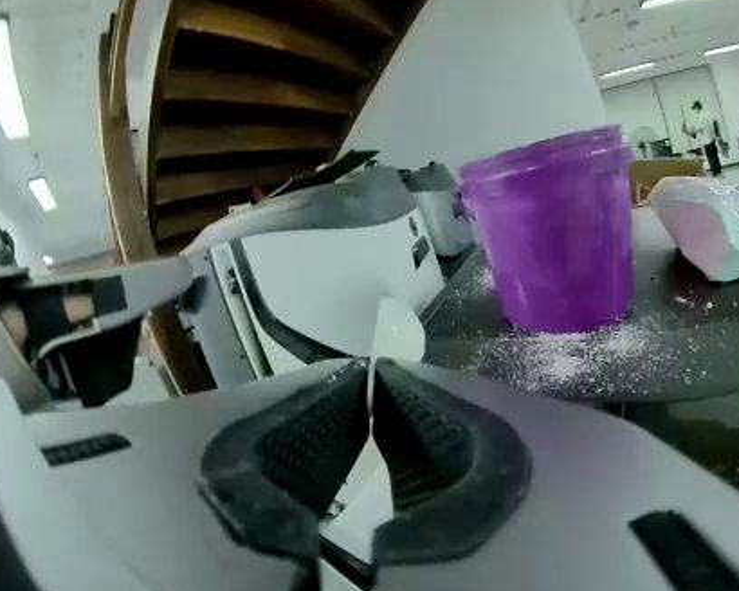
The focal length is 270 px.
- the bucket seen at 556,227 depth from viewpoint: 19 centimeters
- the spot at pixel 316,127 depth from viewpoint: 154 centimeters
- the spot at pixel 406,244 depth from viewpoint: 58 centimeters
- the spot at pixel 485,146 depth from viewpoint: 128 centimeters
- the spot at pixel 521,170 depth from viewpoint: 17 centimeters
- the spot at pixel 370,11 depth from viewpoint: 91 centimeters
